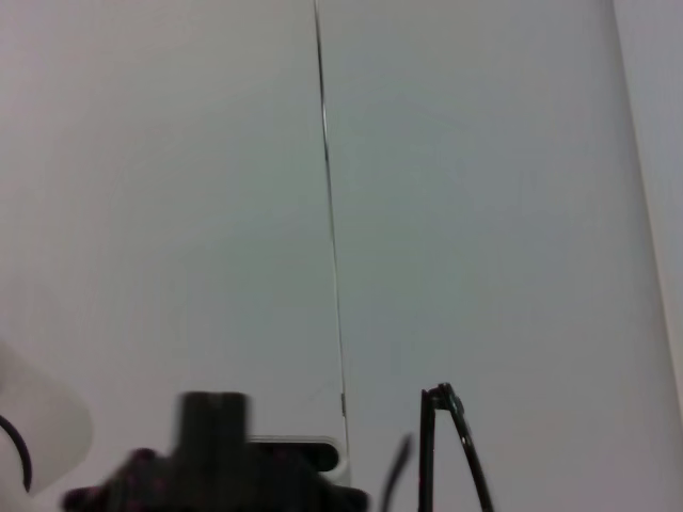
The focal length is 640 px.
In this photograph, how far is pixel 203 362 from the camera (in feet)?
2.485

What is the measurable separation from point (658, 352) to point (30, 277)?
0.756 m

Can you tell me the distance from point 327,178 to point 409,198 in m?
0.108

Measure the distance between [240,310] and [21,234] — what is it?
27.1 centimetres

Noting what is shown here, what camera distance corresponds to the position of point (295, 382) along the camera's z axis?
76.3cm

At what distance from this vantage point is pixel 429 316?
0.793 m

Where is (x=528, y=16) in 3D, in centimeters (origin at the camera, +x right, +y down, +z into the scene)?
(24.8, -33.3, 90.0)

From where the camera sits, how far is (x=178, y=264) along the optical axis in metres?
0.778

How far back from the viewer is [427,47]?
0.874m

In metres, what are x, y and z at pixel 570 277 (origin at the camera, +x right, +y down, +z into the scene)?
(0.279, 0.025, 0.818)

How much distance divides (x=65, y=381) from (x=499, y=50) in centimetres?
68.8

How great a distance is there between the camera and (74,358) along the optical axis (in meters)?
0.744

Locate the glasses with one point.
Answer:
[427,453]

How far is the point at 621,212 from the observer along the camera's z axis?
84.2 centimetres

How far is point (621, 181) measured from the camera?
851 millimetres
